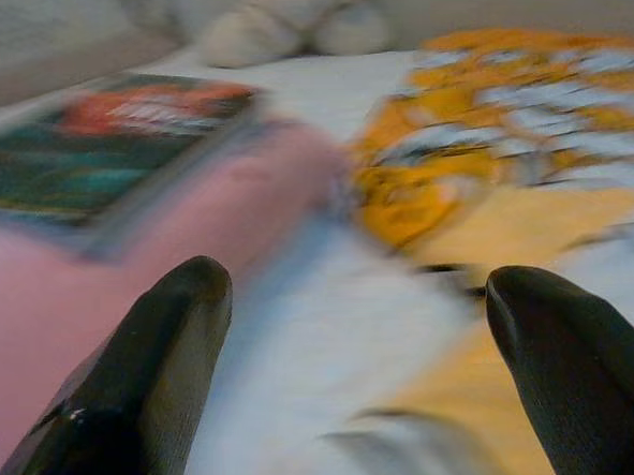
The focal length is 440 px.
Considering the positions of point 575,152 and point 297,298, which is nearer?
point 297,298

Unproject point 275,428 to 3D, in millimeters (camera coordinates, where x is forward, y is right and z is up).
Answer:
(229, -22, -101)

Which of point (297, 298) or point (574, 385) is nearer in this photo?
point (574, 385)

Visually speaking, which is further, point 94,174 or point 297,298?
point 297,298

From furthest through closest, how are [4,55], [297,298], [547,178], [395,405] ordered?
[4,55], [547,178], [297,298], [395,405]

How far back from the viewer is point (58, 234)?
0.22 m

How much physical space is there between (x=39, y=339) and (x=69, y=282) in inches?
1.12

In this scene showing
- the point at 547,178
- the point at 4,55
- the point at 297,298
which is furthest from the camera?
the point at 4,55

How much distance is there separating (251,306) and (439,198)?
0.544 feet

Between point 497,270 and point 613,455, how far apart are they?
0.151 ft

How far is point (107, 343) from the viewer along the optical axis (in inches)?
2.66

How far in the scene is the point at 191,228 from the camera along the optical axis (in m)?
0.25

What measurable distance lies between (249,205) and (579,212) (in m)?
0.23

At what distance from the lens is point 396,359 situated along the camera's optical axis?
256 mm

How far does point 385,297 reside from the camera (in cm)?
30.6

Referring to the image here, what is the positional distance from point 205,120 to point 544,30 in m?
0.97

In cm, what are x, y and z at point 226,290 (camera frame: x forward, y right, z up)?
(9.8, -2.0, -1.2)

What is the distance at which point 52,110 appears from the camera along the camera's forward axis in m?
0.32

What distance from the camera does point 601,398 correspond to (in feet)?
0.21

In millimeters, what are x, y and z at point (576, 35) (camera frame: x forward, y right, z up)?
(923, 561, 436)

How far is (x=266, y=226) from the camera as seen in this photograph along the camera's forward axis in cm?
30.9

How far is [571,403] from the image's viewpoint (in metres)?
0.07

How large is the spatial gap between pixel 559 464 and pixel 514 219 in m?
0.26
